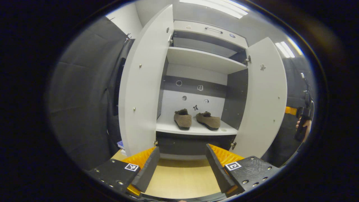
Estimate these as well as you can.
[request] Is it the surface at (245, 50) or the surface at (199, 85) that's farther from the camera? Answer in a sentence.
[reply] My answer is the surface at (199, 85).
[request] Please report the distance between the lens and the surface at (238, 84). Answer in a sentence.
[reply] It's 52.6 cm away.
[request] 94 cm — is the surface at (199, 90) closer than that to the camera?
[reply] Yes
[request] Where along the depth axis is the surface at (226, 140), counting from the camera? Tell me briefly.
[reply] Estimated at 55.5 cm.
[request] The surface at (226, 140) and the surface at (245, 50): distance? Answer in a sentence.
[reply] It's about 75.0 cm.
